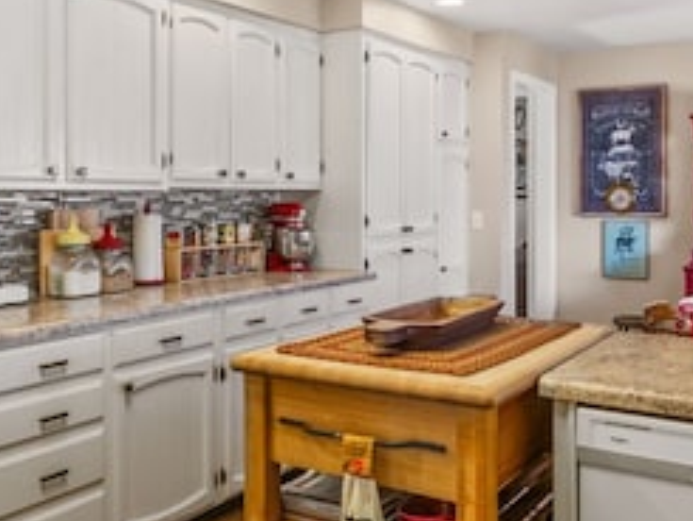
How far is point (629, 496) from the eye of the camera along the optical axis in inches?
65.5

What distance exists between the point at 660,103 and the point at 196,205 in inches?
141

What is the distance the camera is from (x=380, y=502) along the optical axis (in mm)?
1845

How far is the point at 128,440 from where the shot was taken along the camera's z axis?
284 centimetres

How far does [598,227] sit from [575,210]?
0.21m

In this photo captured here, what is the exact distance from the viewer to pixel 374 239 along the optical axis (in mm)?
4356

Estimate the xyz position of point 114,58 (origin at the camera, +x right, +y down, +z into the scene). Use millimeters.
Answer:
(-903, -792, 3144)

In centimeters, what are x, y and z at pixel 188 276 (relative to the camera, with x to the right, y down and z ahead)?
(-72, 6, 376)

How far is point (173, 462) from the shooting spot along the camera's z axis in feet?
9.99

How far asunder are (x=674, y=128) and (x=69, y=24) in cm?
437

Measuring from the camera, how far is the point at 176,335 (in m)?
3.02

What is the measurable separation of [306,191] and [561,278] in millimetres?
2696

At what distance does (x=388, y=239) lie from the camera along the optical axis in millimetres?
4481

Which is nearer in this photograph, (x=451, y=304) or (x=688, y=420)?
(x=688, y=420)

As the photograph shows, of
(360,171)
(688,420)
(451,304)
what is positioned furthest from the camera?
(360,171)

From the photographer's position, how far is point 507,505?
1835mm

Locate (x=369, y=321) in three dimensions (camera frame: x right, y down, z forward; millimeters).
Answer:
(52, 136, 1923)

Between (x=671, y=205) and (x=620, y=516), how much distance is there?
459 centimetres

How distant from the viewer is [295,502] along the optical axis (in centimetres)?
197

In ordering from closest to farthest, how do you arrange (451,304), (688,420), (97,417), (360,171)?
(688,420) → (451,304) → (97,417) → (360,171)

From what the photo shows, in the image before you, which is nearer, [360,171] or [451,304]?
[451,304]

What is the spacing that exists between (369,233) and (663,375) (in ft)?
8.62

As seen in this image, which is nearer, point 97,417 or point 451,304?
point 451,304
